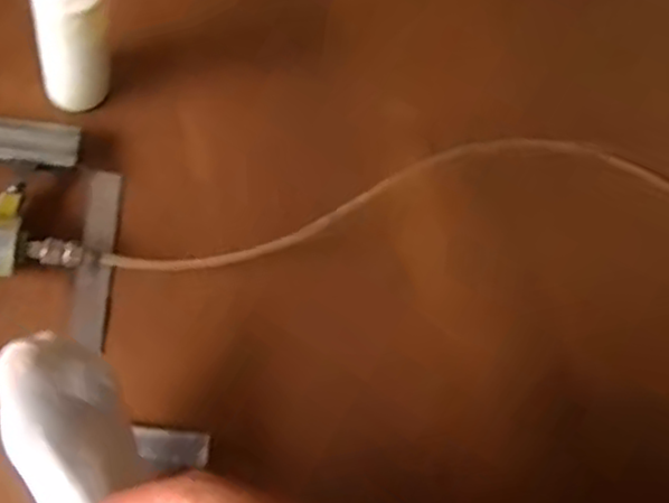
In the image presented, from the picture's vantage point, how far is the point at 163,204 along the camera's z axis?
728mm

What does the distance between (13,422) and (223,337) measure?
0.29 meters

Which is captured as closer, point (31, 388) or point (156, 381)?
point (31, 388)

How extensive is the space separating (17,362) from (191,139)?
12.63 inches

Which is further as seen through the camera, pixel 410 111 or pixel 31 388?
pixel 410 111

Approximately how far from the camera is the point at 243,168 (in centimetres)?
77.9

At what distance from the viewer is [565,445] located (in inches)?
32.06

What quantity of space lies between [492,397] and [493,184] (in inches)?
8.01

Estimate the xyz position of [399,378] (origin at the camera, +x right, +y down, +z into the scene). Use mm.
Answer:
(57, 120, 834)

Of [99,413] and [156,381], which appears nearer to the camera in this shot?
[99,413]

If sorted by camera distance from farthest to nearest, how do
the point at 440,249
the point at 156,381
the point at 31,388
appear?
the point at 440,249
the point at 156,381
the point at 31,388

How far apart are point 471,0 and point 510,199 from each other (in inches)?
7.85

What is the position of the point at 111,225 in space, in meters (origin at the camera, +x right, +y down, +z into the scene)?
(-0.201, -0.022, 0.691)

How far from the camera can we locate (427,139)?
82.5 cm

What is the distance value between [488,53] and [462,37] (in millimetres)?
29

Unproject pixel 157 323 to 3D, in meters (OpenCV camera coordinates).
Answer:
(-0.166, 0.067, 0.732)

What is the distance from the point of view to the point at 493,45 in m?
0.81

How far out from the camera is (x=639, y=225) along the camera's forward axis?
2.672ft

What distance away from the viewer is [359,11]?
0.79 metres

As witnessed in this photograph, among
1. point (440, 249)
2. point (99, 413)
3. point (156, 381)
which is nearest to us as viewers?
point (99, 413)

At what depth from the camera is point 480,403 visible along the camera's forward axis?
832mm

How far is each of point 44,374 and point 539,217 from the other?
51.1cm

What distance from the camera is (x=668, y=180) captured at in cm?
80.9
